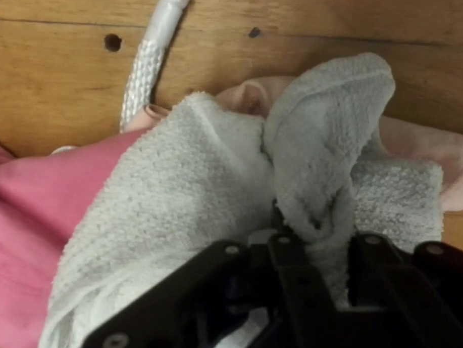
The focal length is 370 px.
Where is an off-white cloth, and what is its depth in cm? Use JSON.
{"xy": [199, 177], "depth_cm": 14.5}
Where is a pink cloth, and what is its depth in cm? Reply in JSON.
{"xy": [2, 205], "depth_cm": 17.9}
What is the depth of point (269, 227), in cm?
14.5
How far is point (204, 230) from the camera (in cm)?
13.9
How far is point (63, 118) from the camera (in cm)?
21.8
